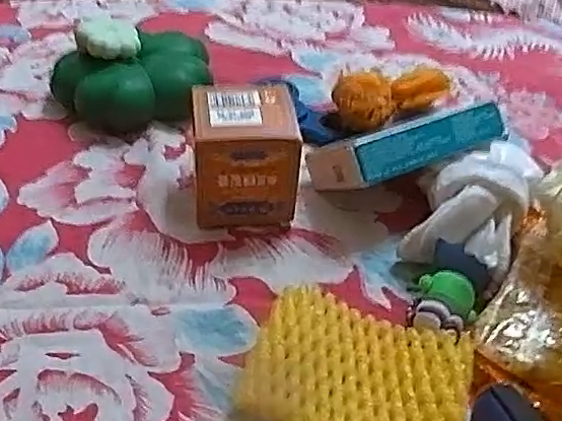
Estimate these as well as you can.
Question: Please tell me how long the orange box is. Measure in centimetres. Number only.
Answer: 6.2

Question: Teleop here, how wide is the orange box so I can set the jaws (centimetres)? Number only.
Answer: 4.4

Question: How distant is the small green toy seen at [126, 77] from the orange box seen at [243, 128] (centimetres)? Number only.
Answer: 10.3

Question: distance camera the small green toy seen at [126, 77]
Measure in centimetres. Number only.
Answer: 32.9

